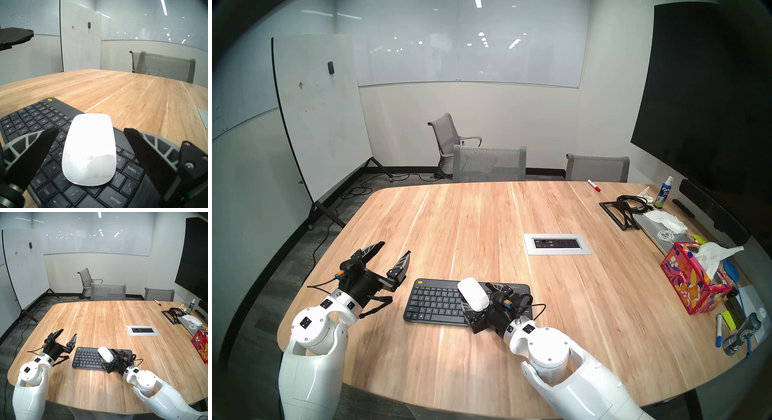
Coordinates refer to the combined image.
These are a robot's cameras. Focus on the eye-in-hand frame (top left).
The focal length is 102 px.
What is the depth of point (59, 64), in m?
2.137
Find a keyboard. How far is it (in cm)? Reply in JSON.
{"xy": [39, 120], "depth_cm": 17.9}
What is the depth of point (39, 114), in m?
0.193
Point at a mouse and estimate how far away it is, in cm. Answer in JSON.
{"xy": [89, 149], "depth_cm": 10.3}
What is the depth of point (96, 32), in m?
2.346
